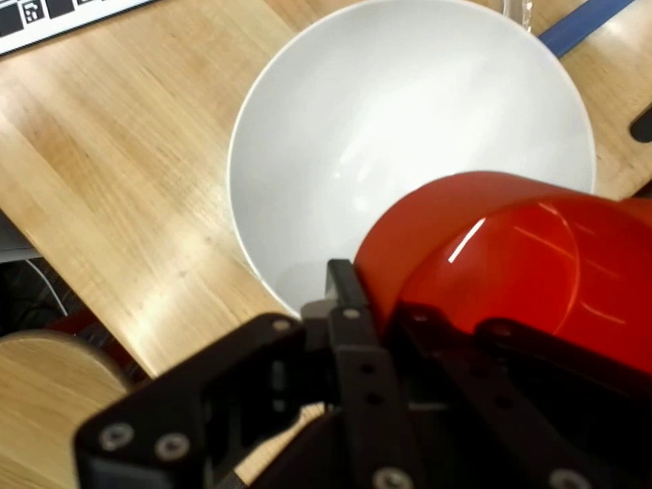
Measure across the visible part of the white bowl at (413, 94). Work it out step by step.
True size ~ 17.4 cm
Edges: (229, 198), (558, 62)
Apparent size = sqrt((558 - 229)**2 + (198 - 62)**2) = 356 px
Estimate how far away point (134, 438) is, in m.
0.085
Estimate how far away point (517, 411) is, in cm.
8.6
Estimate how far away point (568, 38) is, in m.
0.292
